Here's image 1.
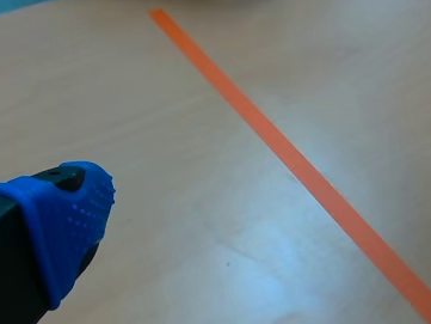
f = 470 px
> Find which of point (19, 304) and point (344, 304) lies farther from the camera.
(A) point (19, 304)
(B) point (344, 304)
(B) point (344, 304)
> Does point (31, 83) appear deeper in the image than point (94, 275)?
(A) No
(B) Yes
(B) Yes
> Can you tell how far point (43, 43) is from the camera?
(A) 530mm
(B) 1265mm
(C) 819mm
(A) 530mm
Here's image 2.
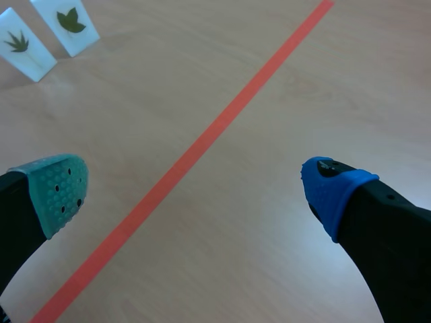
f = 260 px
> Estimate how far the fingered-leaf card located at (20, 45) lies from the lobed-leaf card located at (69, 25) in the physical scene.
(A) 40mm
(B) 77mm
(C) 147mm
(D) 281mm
(B) 77mm
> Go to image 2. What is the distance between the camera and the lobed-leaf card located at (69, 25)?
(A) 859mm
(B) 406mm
(B) 406mm
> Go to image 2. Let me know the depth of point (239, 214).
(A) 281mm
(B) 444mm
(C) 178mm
(A) 281mm
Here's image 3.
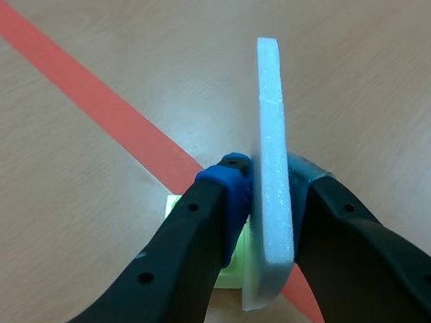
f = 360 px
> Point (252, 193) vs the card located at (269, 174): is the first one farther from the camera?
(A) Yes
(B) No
(A) Yes
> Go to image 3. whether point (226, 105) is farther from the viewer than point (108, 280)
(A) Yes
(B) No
(A) Yes
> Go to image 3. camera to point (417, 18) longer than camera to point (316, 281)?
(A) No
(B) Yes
(B) Yes
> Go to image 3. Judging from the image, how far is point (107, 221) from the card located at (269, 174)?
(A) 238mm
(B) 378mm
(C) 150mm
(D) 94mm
(D) 94mm
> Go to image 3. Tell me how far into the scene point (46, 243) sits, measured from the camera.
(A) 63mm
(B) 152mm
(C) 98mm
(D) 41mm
(B) 152mm
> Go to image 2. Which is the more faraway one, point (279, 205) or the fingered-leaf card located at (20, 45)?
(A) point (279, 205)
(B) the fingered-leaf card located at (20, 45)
(B) the fingered-leaf card located at (20, 45)
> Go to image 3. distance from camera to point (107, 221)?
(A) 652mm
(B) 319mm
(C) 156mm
(C) 156mm
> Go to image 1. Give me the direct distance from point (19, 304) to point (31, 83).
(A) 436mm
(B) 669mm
(A) 436mm
